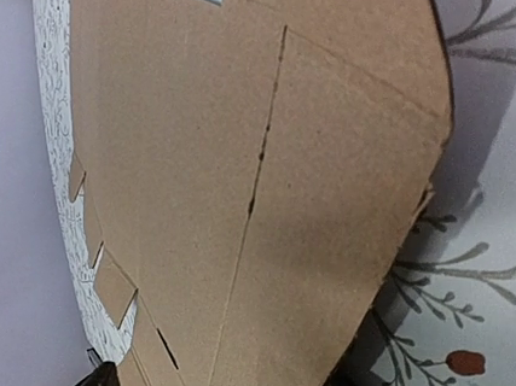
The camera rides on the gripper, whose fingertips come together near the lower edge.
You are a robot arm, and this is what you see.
Euclidean distance, fingertips → the plain brown thin cardboard box seen at (261, 134) (centimetres)? A rough figure will do. Answer: 6
how to center the jaws on the leaf-and-flower patterned cloth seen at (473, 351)? left or right, up or down, how much
Report lengths in centimetres. A rough figure will do. Count left and down as positive. Answer: -4, -3
please estimate depth for the leaf-and-flower patterned cloth
Report lengths in centimetres. A rough figure will do. Answer: 6
